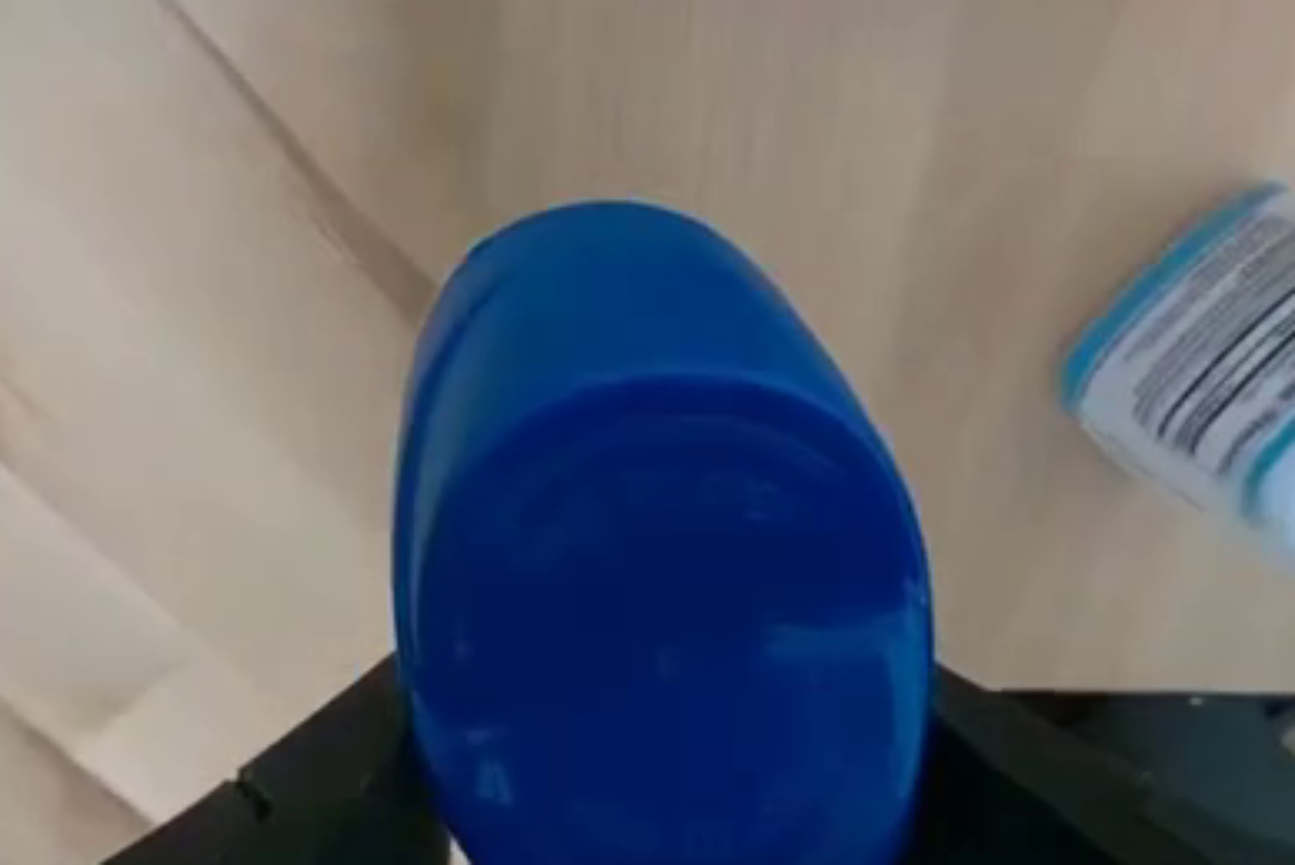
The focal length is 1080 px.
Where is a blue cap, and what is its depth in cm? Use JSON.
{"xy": [665, 569], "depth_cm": 7.5}
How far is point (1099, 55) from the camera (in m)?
0.169
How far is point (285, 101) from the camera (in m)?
0.204
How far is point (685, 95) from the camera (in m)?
0.166
